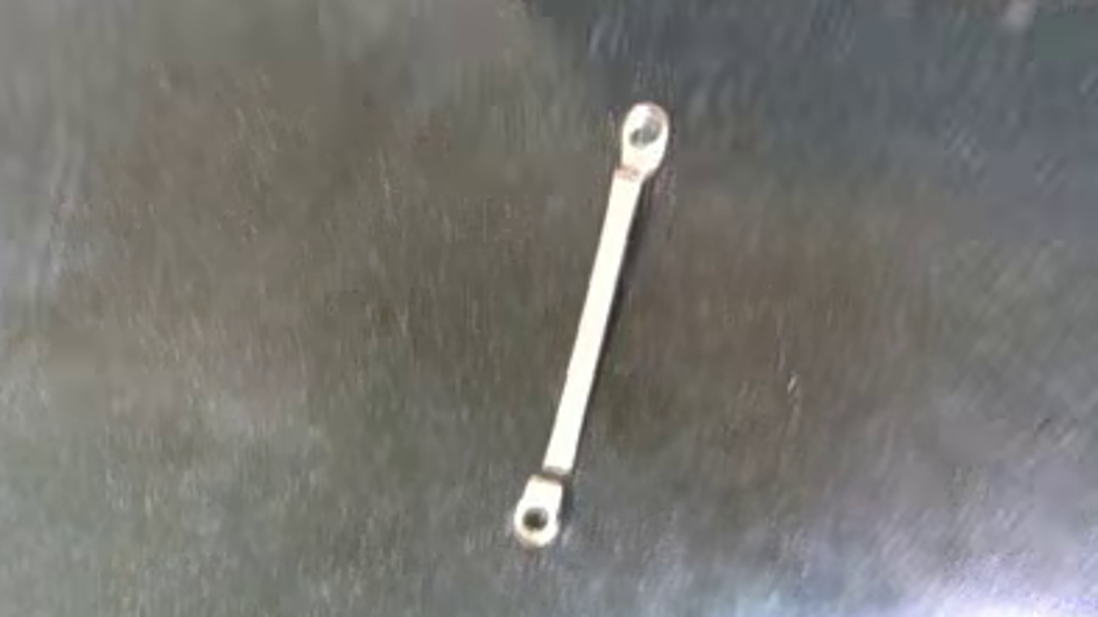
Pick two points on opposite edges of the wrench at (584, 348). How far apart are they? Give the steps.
Physical span ≈ 20.7 cm
Edges: (530, 545), (653, 104)
Span in pixels = √((653 - 530)² + (545 - 104)²) = 458 px
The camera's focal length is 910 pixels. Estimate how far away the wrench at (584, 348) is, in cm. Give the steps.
Depth = focal length · physical span / span in pixels = 910 · 20.7 / 458 = 41.1 cm
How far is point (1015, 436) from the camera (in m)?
0.35
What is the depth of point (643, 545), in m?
0.38
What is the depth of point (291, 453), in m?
0.43
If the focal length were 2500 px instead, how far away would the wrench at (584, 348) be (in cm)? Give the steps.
Depth = focal length · physical span / span in pixels = 2500 · 20.7 / 458 = 113.0 cm
